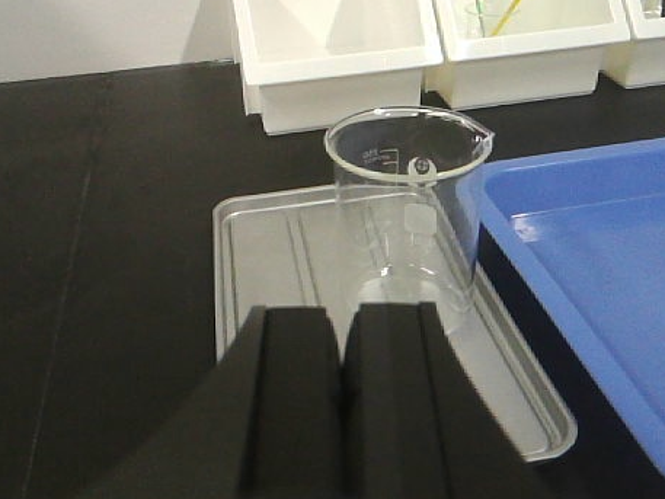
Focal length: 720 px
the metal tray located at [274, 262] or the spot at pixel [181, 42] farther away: The spot at pixel [181, 42]
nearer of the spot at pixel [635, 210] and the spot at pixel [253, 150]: The spot at pixel [635, 210]
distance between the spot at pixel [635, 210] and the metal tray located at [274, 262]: 0.23 metres
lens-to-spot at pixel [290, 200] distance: 0.47 metres
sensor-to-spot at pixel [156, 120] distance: 0.61 metres
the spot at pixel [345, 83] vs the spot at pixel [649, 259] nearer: The spot at pixel [649, 259]
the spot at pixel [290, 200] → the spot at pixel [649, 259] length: 0.22 metres
